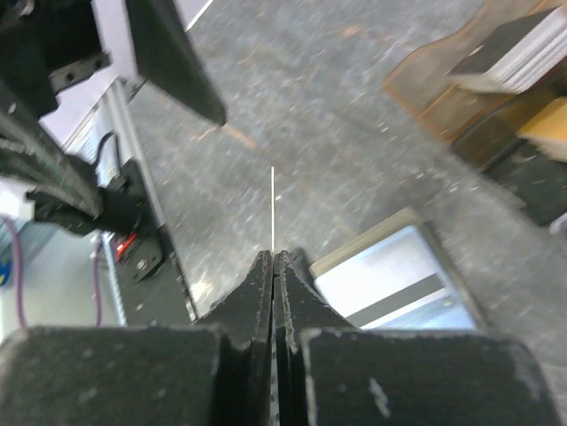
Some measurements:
### Which one's further back, pixel x=221, y=240 or pixel x=10, y=112?
Pixel x=221, y=240.

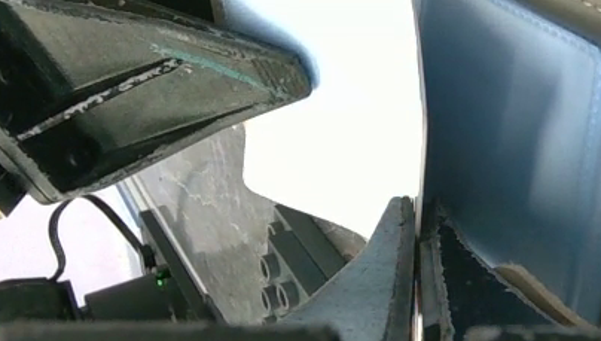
### Which one's further back, pixel x=518, y=21 or pixel x=91, y=271?
Pixel x=91, y=271.

